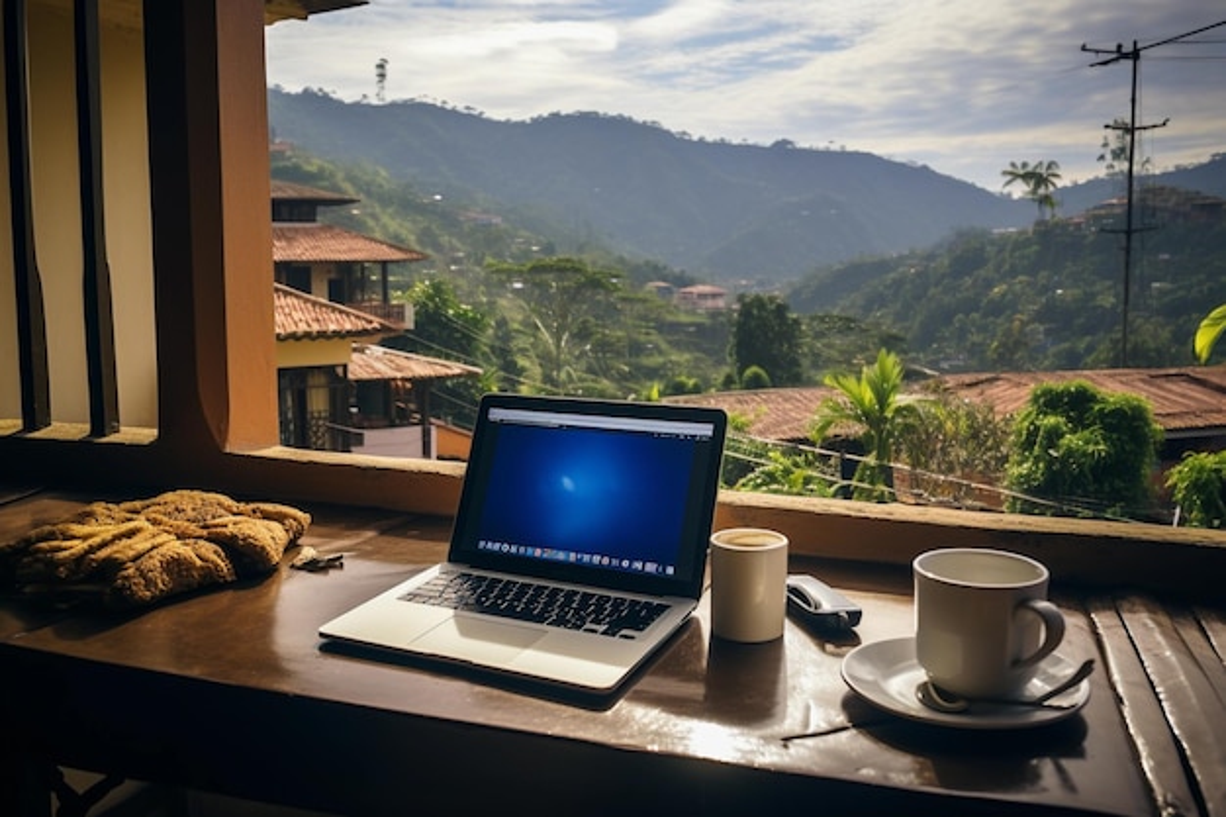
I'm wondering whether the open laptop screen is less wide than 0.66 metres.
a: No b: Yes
b
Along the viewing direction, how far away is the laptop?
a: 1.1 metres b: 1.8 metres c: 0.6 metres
b
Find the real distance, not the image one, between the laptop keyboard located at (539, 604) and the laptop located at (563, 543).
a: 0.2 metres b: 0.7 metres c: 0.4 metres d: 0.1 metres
d
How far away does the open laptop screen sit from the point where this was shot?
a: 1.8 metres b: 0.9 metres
a
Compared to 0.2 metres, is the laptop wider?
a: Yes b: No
a
